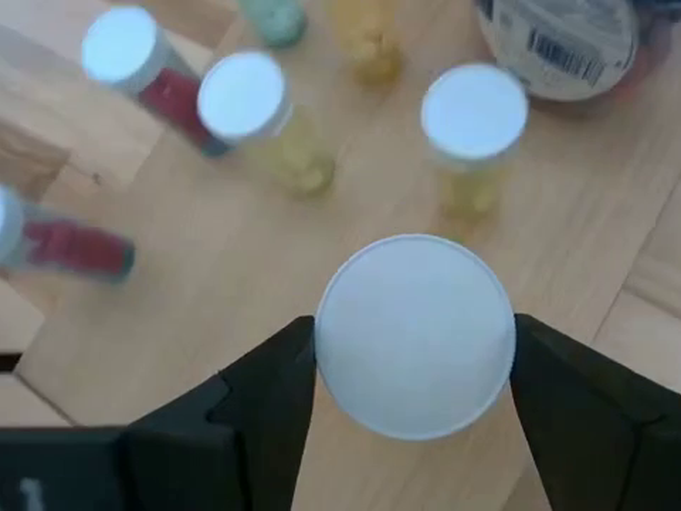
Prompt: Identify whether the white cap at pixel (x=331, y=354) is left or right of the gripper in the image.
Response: left

